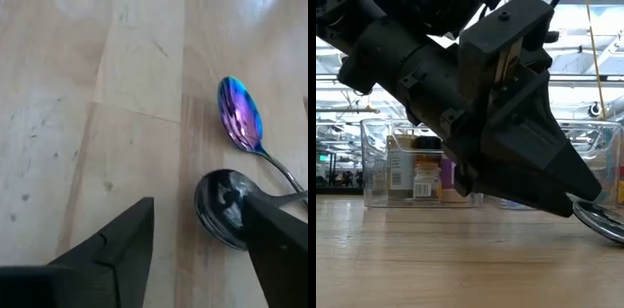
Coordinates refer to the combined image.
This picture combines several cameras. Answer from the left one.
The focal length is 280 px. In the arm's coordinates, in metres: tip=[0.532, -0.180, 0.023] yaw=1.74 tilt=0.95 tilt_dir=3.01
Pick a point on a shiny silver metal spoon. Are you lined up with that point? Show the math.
Shiny silver metal spoon: pixel (227, 208)
Where the gripper would land if lowered straight down: (177, 218)
Offset right in the picture: about 0.014 m
Offset up in the picture: about 0.001 m
Picture right, in the arm's axes = (cos(yaw), sin(yaw)) = (cos(1.74), sin(1.74)) = (-0.168, 0.986)
Picture up, in the arm's axes = (-sin(yaw), cos(yaw)) = (-0.986, -0.168)
Move = offset right * picture right + offset up * picture up = 0.014 * (-0.168, 0.986) + 0.001 * (-0.986, -0.168) = (-0.003, 0.014) m
New position = tip + move = (0.532, -0.180) + (-0.003, 0.014) = (0.529, -0.166) m
Distance to move = sqrt((-0.003)^2 + 0.014^2) = 0.014 m
Lined up (within 0.02 m)? 0.014 < 0.02, so yes
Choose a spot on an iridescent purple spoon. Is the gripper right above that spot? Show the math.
Iridescent purple spoon: pixel (240, 115)
Where the gripper would land if lowered straight down: (177, 218)
Offset right in the picture: about 0.031 m
Offset up in the picture: about 0.056 m
Picture right, in the arm's axes = (cos(yaw), sin(yaw)) = (cos(1.74), sin(1.74)) = (-0.168, 0.986)
Picture up, in the arm's axes = (-sin(yaw), cos(yaw)) = (-0.986, -0.168)
Move = offset right * picture right + offset up * picture up = 0.031 * (-0.168, 0.986) + 0.056 * (-0.986, -0.168) = (-0.060, 0.021) m
New position = tip + move = (0.532, -0.180) + (-0.060, 0.021) = (0.472, -0.159) m
Distance to move = sqrt((-0.060)^2 + 0.021^2) = 0.064 m
Lined up (within 0.02 m)? 0.064 >= 0.02, so no
